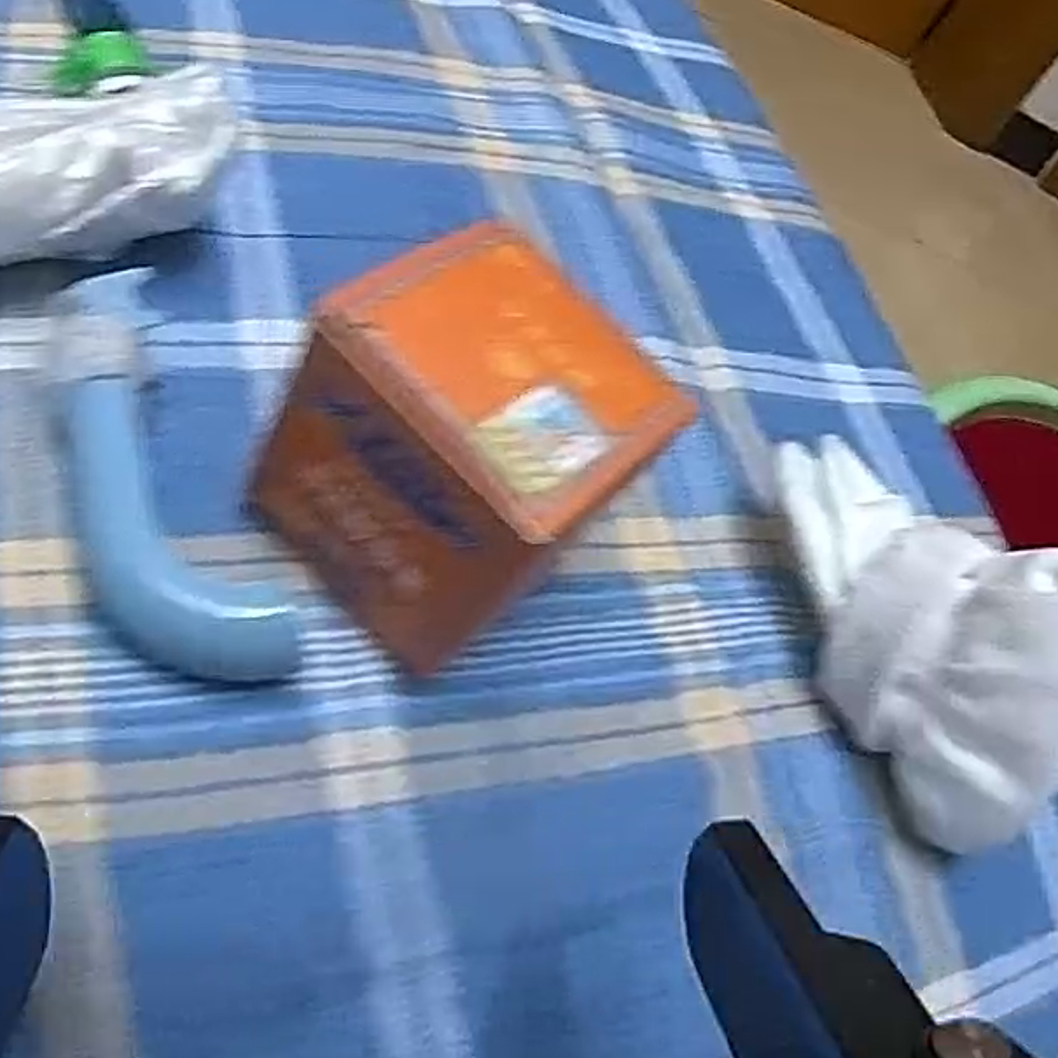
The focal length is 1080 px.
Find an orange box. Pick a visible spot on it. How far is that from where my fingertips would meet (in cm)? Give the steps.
Where the fingertips would meet: at (377, 832), depth ~ 13.1 cm
Orange box: at (473, 446), depth ~ 13.8 cm
Forward = object depth - fingertip depth = 13.8 - 13.1 = 0.7 cm
Right of the fingertips ~ 1.2 cm
Down from the fingertips ~ -4.8 cm
Total distance = sqrt(forward**2 + right**2 + down**2) = sqrt(0.7**2 + 1.2**2 + (-4.8)**2) = 5.0 cm
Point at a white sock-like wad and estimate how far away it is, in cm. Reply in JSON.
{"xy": [962, 647], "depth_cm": 17.0}
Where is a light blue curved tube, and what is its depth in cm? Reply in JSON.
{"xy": [119, 535], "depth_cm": 15.4}
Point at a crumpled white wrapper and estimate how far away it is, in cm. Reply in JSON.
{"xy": [44, 175], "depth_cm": 16.9}
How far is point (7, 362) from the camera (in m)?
0.182
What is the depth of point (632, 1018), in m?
0.154
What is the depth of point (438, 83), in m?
0.271
